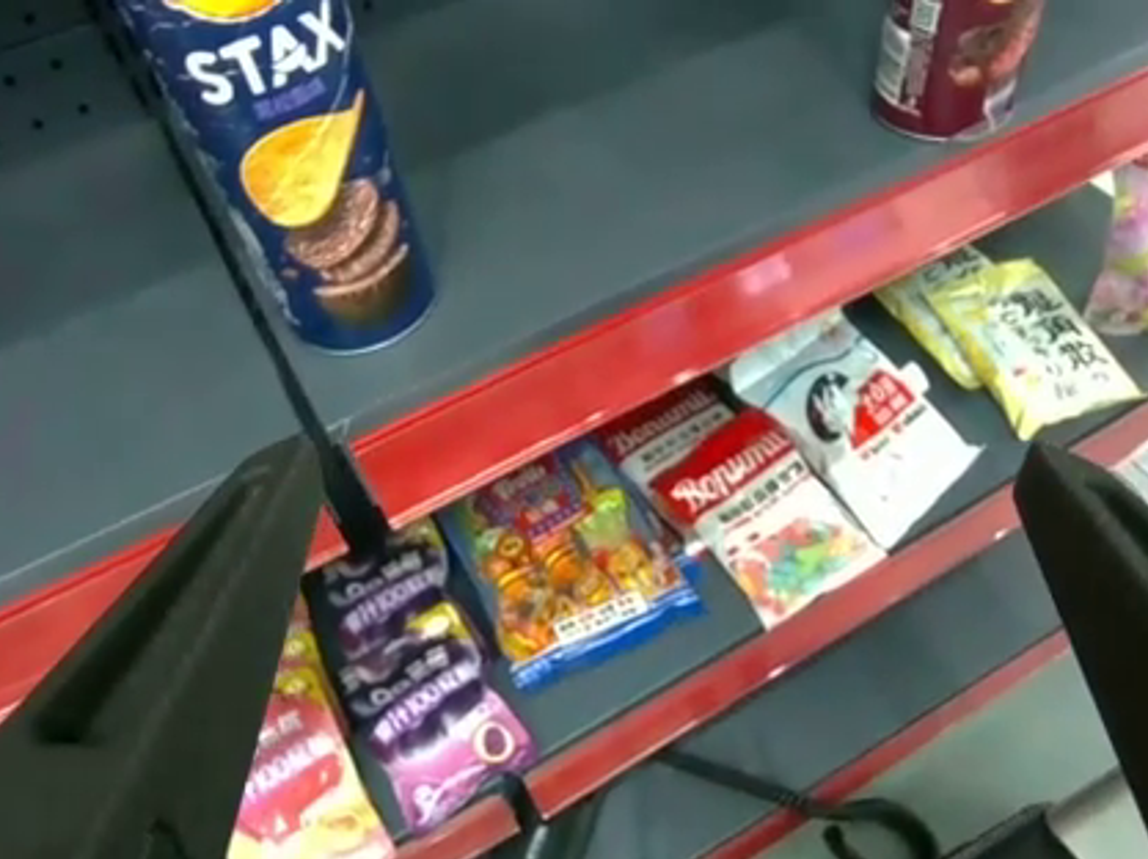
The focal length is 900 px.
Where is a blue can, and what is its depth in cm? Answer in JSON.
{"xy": [257, 64], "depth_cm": 27.8}
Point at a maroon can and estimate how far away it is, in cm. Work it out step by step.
Location: (953, 50)
Edge pixels: (876, 70), (1019, 70)
Size in pixels = 1019 − 876 = 143 px
True size ≈ 6.2 cm
Distance from the camera = focal length × true size ÷ size in pixels = 900 × 6.2 ÷ 143 = 39.0 cm
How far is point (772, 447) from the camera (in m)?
0.789
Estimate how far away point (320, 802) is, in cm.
67.7
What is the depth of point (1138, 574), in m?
0.100
